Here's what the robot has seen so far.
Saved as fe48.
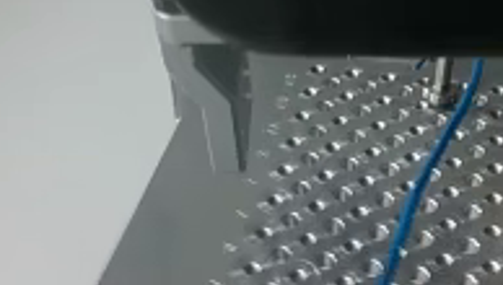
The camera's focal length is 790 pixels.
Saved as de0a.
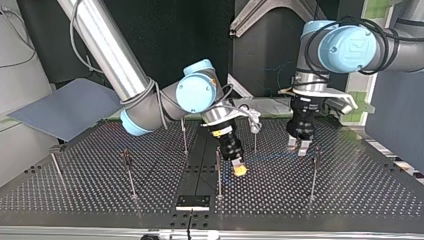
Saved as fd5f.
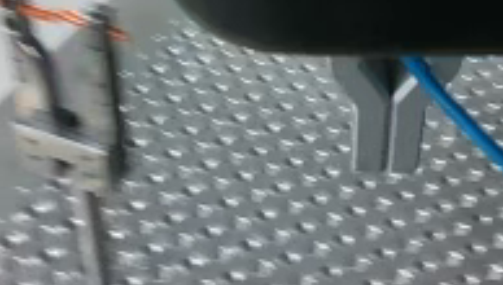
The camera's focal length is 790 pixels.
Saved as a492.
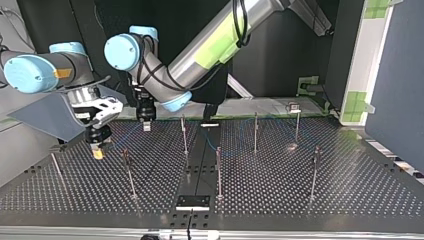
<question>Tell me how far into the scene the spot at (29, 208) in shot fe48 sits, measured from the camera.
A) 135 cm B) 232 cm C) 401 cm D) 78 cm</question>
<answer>A)</answer>
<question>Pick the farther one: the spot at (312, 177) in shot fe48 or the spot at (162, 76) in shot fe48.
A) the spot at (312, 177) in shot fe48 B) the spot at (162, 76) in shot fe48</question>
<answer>B)</answer>
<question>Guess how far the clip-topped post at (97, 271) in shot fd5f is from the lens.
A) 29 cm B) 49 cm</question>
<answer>A)</answer>
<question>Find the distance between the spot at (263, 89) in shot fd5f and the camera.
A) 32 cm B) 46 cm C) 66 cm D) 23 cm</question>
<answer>B)</answer>
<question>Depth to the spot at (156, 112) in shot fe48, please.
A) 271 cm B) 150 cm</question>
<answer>B)</answer>
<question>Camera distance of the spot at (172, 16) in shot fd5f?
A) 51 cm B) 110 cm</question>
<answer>A)</answer>
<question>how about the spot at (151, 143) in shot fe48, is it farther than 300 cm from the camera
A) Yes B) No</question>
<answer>B)</answer>
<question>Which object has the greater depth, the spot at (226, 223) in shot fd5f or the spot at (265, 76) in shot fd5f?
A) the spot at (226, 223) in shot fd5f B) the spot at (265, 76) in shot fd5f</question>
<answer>B)</answer>
